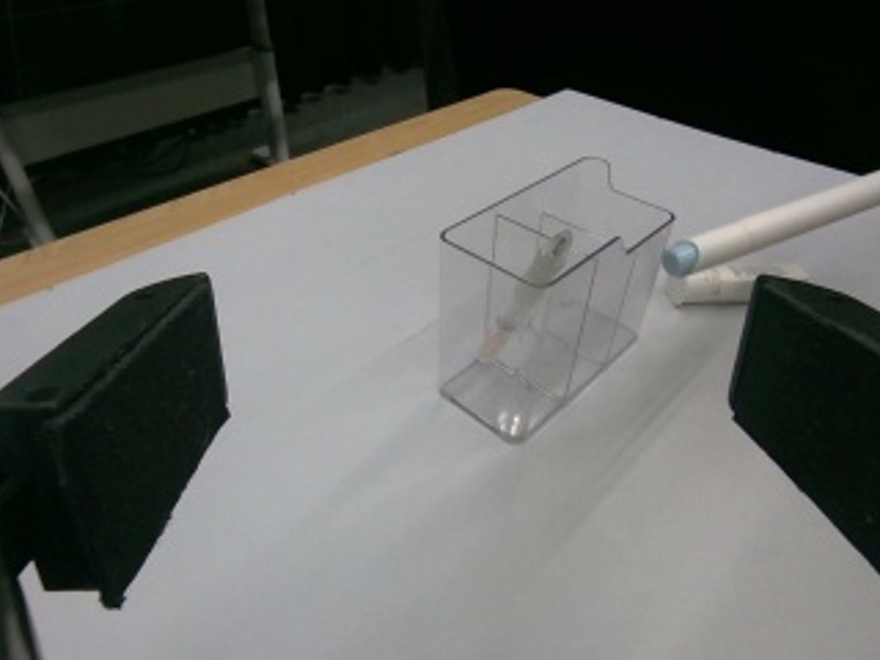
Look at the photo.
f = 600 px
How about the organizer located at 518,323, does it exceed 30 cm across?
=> no
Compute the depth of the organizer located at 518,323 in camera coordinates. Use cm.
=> The organizer located at 518,323 sits about 26.4 cm away.
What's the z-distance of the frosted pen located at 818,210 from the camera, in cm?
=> Around 20.9 cm.
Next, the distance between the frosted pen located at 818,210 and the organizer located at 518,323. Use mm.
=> 119 mm or so.
